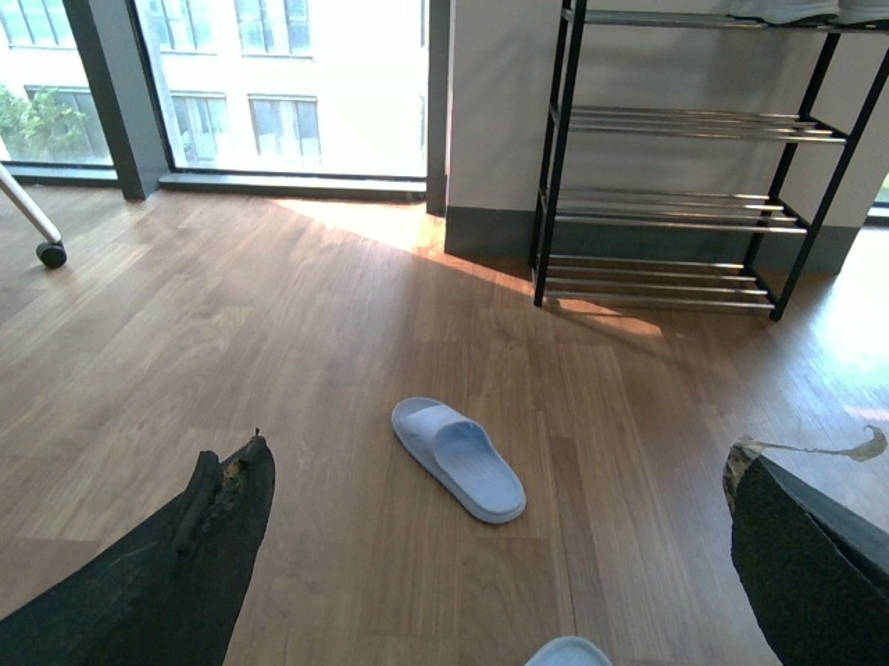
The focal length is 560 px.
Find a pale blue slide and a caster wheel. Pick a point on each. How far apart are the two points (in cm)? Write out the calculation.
Pale blue slide: pixel (446, 440), depth ≈ 76.5 cm
Caster wheel: pixel (50, 253), depth ≈ 128.1 cm
Difference across the image ≈ 98.0 cm
Depth difference = 128.1 − 76.5 = 51.6 cm
Distance = √(difference across the image² + depth difference²) = √(98.0² + 51.6²) = 110.8 cm
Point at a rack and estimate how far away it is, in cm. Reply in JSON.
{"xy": [757, 215], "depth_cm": 125.5}
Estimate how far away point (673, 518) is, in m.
0.697
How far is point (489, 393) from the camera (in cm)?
89.7
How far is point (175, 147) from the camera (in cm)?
174.7
